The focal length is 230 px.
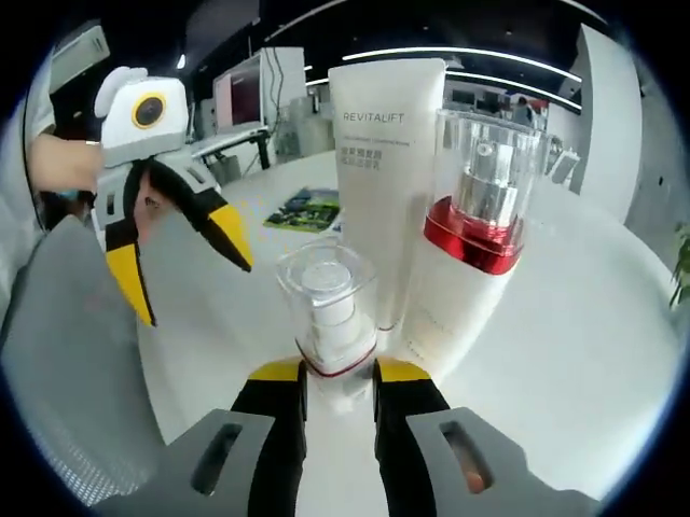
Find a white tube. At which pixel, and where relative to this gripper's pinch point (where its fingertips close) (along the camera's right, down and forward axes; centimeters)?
[383,162], offset (0.7, -9.7, -3.7)

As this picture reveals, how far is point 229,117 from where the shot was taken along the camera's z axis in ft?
2.063

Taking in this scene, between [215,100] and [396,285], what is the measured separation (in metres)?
0.966

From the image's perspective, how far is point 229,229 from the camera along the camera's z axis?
13.8cm

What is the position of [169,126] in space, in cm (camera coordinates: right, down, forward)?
(-13.1, -10.2, 11.5)

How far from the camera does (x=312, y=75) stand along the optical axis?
398.3 centimetres

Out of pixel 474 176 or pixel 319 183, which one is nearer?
pixel 474 176

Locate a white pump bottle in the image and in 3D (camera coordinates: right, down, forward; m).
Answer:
(469,253), at (0.042, -0.002, 0.066)

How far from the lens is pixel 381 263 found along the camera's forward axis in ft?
0.383

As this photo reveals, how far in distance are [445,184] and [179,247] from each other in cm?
40.1

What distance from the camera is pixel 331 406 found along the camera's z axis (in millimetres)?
135

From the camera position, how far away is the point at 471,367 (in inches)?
5.74

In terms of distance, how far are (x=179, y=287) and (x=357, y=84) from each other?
0.295 metres

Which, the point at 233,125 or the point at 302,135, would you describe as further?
the point at 302,135

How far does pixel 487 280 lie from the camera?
6.5 cm

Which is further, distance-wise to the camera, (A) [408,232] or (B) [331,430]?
(B) [331,430]

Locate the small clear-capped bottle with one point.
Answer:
(329,312)

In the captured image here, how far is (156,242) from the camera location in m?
0.347

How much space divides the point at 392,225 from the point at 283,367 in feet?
0.268

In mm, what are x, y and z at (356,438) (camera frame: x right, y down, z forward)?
(10, 118, 115)
